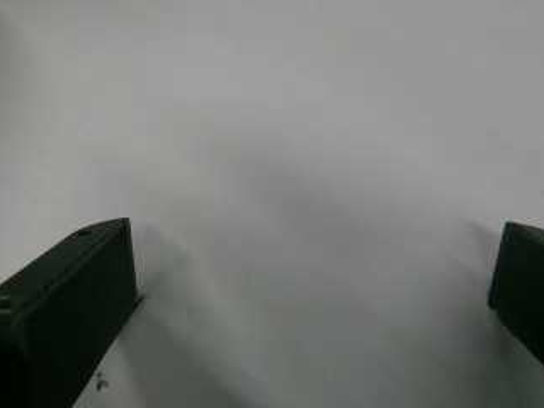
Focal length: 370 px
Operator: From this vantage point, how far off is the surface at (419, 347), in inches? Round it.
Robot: 4 in
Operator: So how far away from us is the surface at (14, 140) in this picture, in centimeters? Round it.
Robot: 12 cm
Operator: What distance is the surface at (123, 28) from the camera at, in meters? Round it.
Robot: 0.14 m
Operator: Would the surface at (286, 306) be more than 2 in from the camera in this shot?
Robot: yes
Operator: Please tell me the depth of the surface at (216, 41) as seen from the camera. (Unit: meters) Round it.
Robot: 0.14 m
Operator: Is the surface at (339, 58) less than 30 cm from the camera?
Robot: yes
